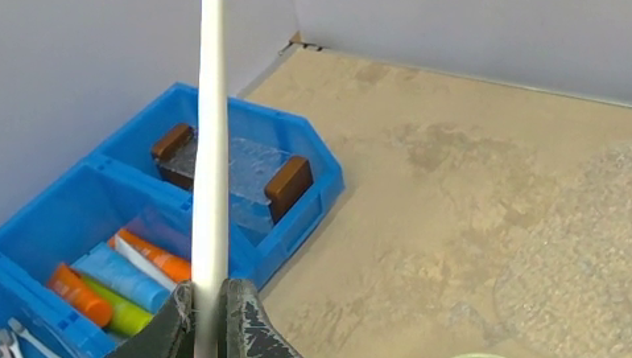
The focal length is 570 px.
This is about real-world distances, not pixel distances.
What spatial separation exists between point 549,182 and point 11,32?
0.583 m

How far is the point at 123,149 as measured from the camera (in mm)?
639

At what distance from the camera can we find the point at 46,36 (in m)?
0.585

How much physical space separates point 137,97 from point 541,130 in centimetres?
49.2

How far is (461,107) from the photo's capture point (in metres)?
0.747

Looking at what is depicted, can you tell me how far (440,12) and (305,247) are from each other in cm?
40.4

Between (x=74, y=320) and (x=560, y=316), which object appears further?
(x=560, y=316)

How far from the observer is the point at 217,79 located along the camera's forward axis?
5.37 inches

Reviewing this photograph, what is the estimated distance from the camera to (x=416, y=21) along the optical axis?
2.763 feet

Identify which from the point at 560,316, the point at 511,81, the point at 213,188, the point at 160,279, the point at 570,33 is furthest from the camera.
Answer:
the point at 511,81

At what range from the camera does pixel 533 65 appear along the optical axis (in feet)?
2.592

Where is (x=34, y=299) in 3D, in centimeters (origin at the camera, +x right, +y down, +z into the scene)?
(-24.8, 10.6, 47.1)

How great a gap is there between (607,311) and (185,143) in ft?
1.525

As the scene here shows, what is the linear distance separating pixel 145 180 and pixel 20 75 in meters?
0.177

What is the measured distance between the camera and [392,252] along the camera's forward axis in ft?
1.946

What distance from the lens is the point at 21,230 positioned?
560 millimetres

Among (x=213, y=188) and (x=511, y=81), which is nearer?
(x=213, y=188)

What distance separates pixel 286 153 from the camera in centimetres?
62.7

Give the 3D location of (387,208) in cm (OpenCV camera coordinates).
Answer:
(7.6, 3.3, 64.0)

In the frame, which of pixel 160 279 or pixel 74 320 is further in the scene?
pixel 160 279

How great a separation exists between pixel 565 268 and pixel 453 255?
0.326 feet

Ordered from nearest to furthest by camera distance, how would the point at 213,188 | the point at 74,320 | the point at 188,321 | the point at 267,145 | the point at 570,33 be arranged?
1. the point at 188,321
2. the point at 213,188
3. the point at 74,320
4. the point at 267,145
5. the point at 570,33

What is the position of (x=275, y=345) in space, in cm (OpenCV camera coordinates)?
(-0.7, 2.9, 9.9)
